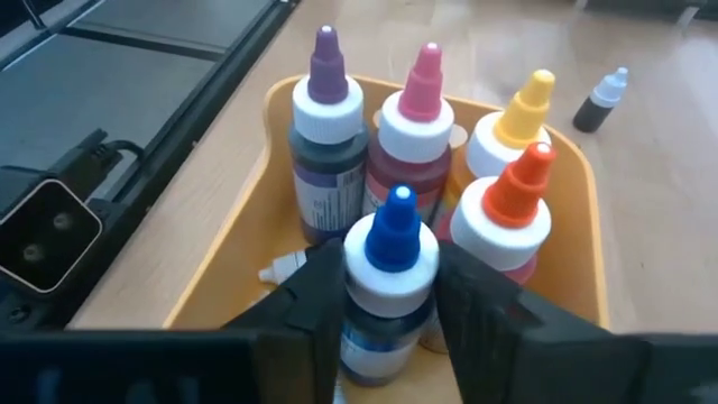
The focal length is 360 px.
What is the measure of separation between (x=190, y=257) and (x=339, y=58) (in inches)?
5.47

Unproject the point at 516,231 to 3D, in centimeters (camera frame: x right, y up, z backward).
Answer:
(4.3, -0.8, -10.0)

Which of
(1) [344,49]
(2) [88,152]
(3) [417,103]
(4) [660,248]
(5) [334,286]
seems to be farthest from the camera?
(1) [344,49]

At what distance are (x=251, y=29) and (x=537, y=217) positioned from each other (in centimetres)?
32.0

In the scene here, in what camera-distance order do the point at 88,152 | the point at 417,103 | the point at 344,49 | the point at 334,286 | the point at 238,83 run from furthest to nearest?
the point at 344,49
the point at 238,83
the point at 88,152
the point at 417,103
the point at 334,286

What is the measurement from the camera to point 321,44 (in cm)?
11.7

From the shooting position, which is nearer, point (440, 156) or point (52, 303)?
point (440, 156)

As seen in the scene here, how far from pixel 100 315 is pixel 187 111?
14.7 cm

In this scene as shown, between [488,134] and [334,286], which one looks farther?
[488,134]

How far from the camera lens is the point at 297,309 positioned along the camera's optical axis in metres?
0.066

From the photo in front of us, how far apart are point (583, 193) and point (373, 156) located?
0.081 metres

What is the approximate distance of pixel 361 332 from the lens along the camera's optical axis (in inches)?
4.20

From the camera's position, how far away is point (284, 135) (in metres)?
0.177

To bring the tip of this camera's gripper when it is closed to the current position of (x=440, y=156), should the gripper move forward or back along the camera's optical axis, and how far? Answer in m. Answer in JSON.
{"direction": "forward", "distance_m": 0.026}

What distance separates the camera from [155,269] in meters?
0.193

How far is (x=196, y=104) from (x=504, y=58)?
264 millimetres

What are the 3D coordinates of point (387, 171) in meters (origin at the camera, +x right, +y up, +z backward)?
(0.010, 0.012, -0.141)

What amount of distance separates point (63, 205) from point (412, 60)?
10.68 inches

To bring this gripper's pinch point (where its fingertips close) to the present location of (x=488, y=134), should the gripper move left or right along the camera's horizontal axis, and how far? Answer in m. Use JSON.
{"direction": "right", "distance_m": 0.033}

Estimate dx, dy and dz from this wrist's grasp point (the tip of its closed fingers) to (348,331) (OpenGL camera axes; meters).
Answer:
(-0.014, -0.022, -0.004)

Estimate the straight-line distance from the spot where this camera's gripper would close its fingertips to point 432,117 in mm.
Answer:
52

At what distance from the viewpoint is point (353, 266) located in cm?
9.3

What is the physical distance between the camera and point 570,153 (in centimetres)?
14.6

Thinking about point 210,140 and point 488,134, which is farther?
point 210,140

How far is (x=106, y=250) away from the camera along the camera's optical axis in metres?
0.191

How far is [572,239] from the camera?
135 mm

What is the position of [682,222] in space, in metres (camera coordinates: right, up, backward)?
(0.201, -0.013, -0.225)
